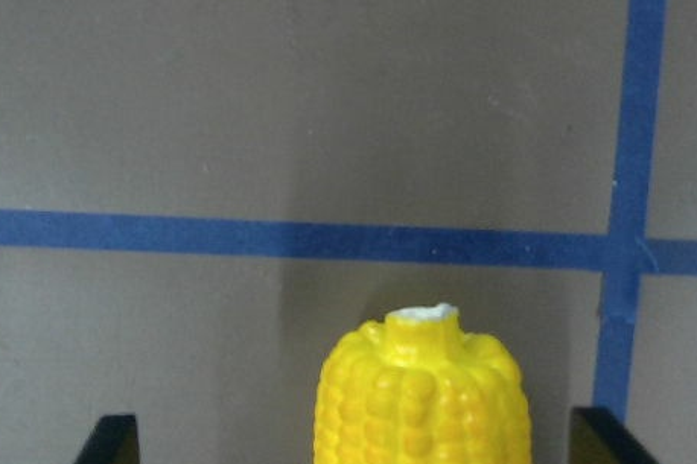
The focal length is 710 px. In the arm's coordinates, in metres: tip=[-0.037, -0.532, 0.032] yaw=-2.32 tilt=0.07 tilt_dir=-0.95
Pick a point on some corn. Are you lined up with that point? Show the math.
Corn: pixel (420, 414)
Where the gripper would land: (349, 427)
Error right in the picture ≈ 0.014 m
Error up in the picture ≈ 0.007 m
Picture right, in the arm's axes = (cos(yaw), sin(yaw)) = (cos(-2.32), sin(-2.32)) = (-0.681, -0.732)
Picture up, in the arm's axes = (-sin(yaw), cos(yaw)) = (0.732, -0.681)
Move = error right × picture right + error up × picture up = 0.014 × (-0.681, -0.732) + 0.007 × (0.732, -0.681) = (-0.004, -0.015) m
Target = tip + move = (-0.037, -0.532) + (-0.004, -0.015) = (-0.041, -0.547) m
Distance to move = √((-0.004)² + (-0.015)²) = 0.016 m
Lined up (within 0.02 m)? 0.016 < 0.02, so yes
